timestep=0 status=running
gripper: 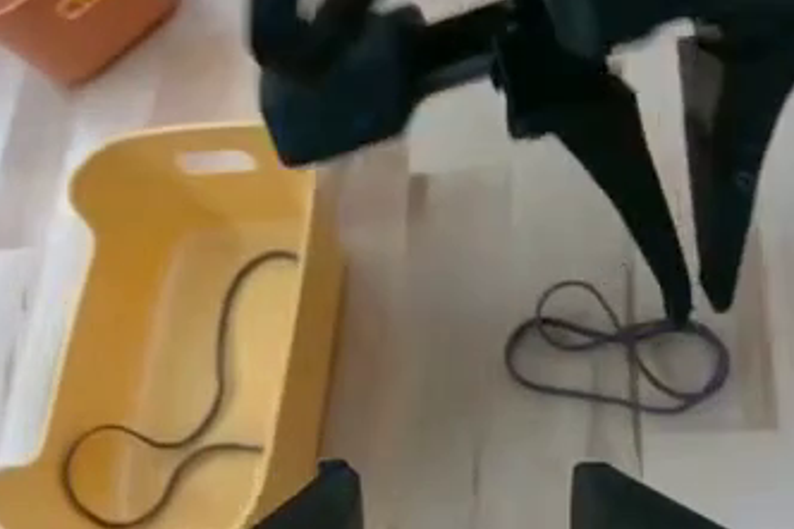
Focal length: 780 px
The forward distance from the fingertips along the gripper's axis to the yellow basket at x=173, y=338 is 20.6 centimeters.
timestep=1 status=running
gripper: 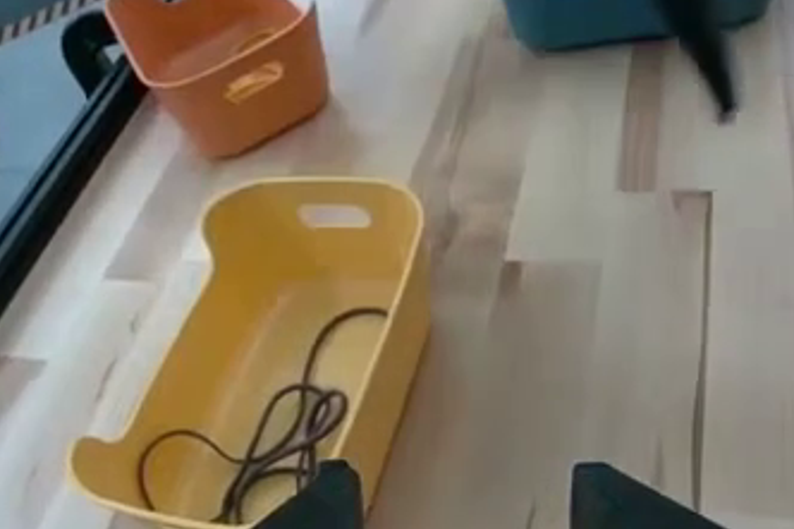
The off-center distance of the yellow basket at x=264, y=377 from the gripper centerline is 7.0 centimeters to the left.
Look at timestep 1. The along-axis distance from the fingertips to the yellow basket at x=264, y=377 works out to 22.1 centimeters.
